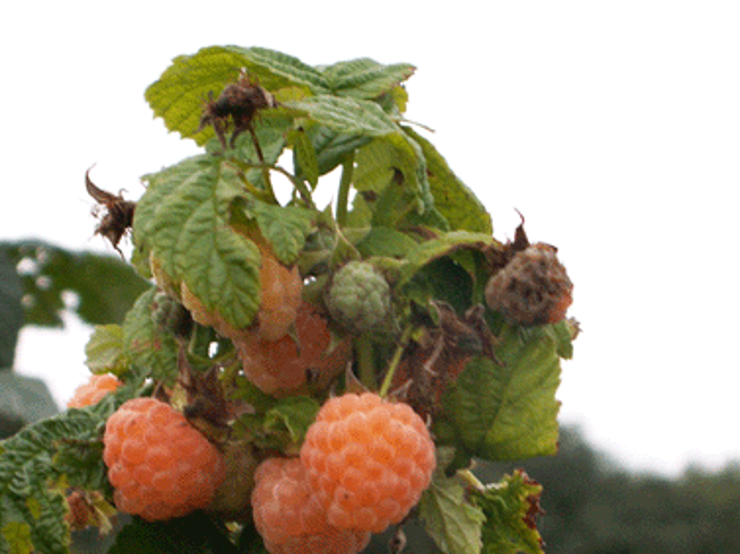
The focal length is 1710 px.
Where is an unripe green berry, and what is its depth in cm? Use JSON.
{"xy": [360, 299], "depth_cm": 26.7}
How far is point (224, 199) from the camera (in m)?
0.269
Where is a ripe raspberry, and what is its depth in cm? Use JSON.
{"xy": [368, 460], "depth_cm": 25.6}
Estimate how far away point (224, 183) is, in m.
0.272
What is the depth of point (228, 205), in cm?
27.0
